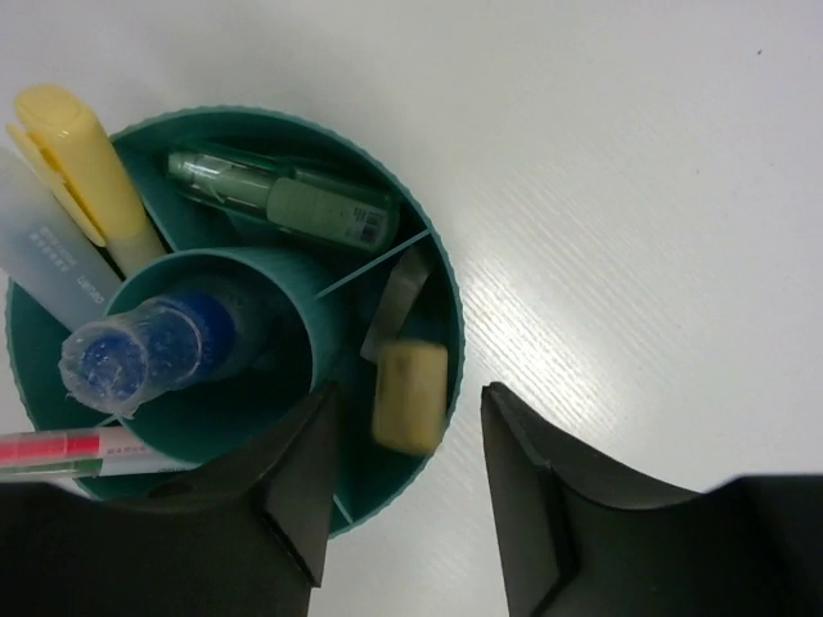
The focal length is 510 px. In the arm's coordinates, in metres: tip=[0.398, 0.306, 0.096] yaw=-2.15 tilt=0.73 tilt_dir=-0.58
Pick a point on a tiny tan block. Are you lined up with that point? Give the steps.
Tiny tan block: at (413, 366)
Going straight down, the gripper lands at: (411, 385)
Gap right in the picture ≈ 0.000 m
Gap up in the picture ≈ 0.005 m
Picture right, in the arm's axes = (cos(yaw), sin(yaw)) = (cos(-2.15), sin(-2.15)) = (-0.547, -0.837)
Picture up, in the arm's axes = (-sin(yaw), cos(yaw)) = (0.837, -0.547)
Move = gap right × picture right + gap up × picture up = 0.000 × (-0.547, -0.837) + 0.005 × (0.837, -0.547) = (0.004, -0.003) m
Target = tip + move = (0.398, 0.306) + (0.004, -0.003) = (0.402, 0.303) m
Length of the move = √(0.004² + (-0.003)²) = 0.005 m
Lined up (within 0.02 m)? 0.005 < 0.02, so yes
